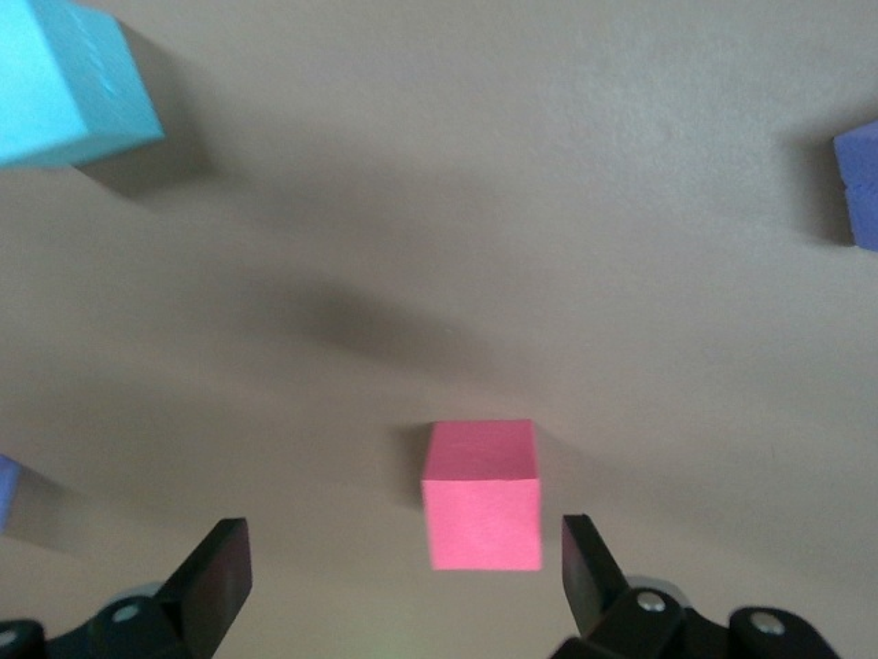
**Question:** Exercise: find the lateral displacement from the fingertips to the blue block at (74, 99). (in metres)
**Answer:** left 0.144

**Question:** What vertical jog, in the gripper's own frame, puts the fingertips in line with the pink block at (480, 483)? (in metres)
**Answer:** down 0.029

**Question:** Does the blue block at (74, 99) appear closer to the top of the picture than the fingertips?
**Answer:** yes

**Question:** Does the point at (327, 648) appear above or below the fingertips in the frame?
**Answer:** below

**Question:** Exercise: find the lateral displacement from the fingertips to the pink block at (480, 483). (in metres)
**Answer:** right 0.031

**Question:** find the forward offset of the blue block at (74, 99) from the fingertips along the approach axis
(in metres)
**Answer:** 0.078

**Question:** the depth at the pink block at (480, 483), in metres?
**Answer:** 0.268

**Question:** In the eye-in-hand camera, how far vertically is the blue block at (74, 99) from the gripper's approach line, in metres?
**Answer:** up 0.150

